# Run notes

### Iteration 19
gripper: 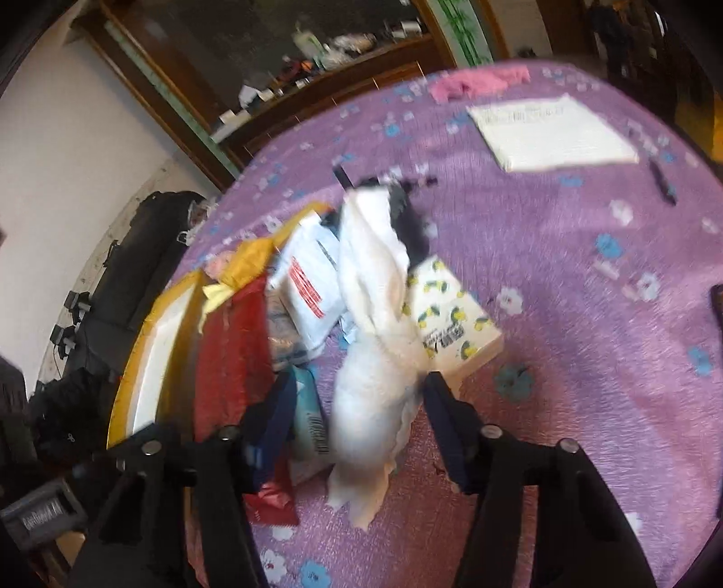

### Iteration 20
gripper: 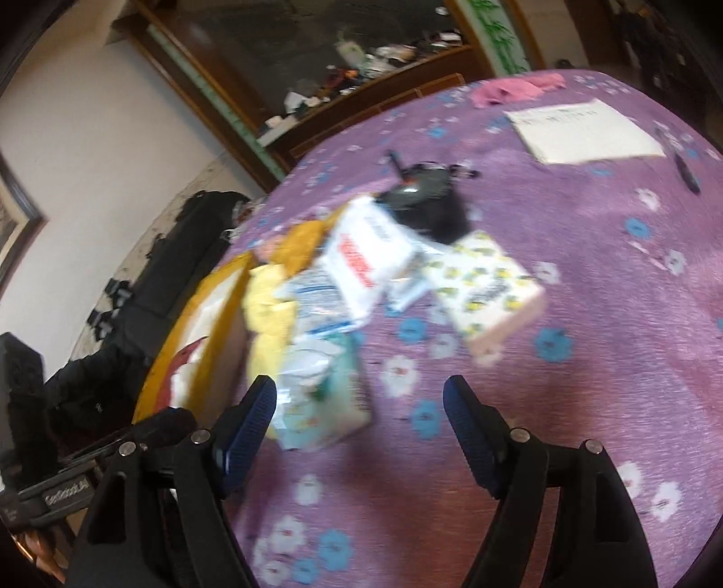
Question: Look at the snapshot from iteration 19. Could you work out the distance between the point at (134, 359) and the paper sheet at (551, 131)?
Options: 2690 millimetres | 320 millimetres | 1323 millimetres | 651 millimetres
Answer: 651 millimetres

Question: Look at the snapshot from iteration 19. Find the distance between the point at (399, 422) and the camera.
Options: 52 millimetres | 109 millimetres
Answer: 109 millimetres

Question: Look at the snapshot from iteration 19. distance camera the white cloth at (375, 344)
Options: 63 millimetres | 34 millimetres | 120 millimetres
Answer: 120 millimetres

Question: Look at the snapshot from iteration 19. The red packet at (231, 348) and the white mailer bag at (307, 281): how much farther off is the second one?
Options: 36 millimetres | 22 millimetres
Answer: 36 millimetres

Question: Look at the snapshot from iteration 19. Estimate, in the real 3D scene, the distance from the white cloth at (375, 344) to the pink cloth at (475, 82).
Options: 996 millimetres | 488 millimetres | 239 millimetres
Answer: 488 millimetres

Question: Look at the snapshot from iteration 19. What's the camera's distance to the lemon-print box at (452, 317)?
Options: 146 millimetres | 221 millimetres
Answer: 146 millimetres

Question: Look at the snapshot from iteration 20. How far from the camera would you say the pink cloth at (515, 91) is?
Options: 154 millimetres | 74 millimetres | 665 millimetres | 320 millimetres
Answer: 320 millimetres

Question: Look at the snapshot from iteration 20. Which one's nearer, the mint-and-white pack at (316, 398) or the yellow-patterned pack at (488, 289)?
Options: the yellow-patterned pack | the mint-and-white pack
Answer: the yellow-patterned pack

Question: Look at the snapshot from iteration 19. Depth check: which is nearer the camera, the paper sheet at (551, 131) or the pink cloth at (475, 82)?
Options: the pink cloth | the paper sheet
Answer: the paper sheet

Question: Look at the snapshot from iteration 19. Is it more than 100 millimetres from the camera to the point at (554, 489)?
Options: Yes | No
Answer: No

